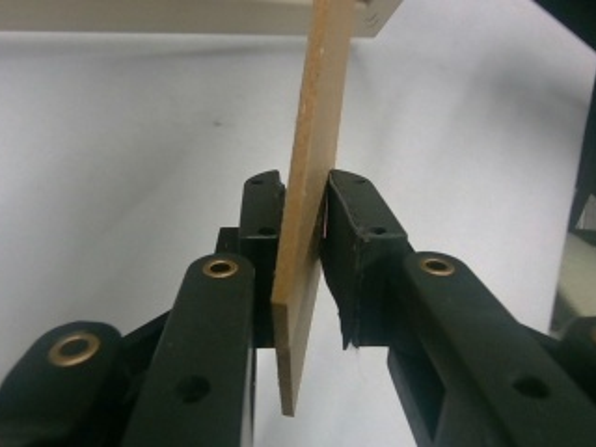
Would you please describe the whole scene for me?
A black robotic gripper with brass-coloured rings at its joints is closed around a thin, light brown strip. Behind it is a plain, pale surface, with a beige edge along the top of the view. Some dark and beige shapes are partly visible at the right side.
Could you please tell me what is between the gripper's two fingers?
A thin, flat, light brown strip that looks like wood is between the gripper's fingers.
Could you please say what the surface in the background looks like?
The background is a plain, smooth, whitish-grey surface with soft shadows.
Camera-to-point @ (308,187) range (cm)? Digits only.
8.3
